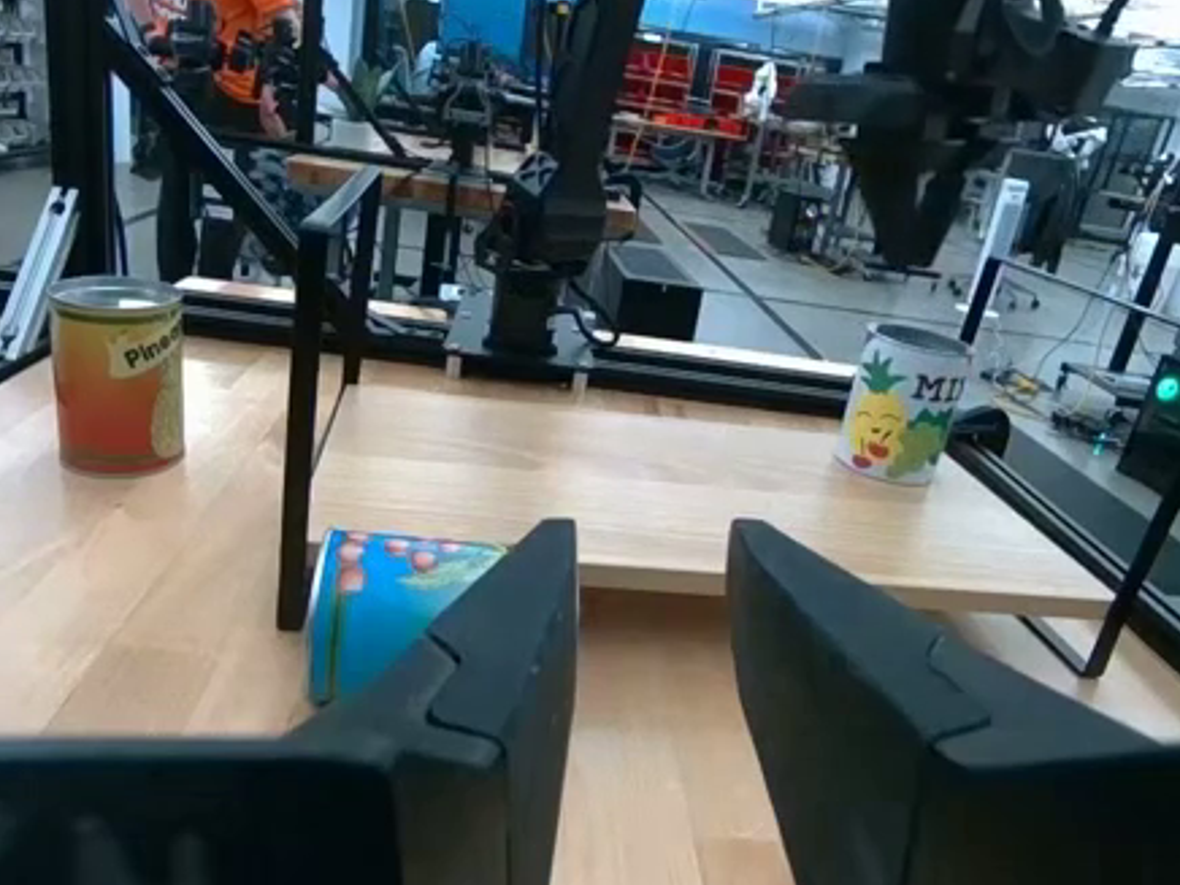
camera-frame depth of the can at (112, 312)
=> around 0.457 meters
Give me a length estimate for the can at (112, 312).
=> around 0.110 meters
